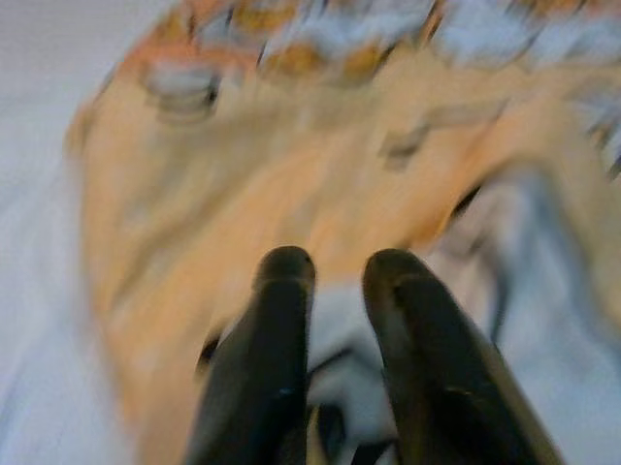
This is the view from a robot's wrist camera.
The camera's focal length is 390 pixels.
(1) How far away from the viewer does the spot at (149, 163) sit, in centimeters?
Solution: 21.5
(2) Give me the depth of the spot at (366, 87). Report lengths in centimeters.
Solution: 34.1
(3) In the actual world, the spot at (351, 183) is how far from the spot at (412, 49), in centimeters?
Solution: 23.9
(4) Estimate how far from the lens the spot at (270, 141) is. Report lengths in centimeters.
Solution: 25.6
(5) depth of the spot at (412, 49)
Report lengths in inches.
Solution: 15.5
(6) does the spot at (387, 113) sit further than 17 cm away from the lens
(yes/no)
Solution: yes
